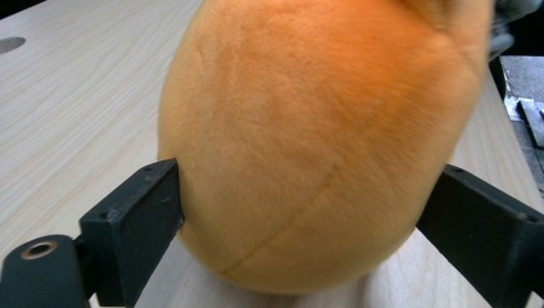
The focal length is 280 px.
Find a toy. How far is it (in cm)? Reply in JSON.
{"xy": [308, 148], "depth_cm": 6.9}
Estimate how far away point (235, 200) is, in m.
0.08
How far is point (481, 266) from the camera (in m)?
0.07
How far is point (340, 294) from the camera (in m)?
0.12
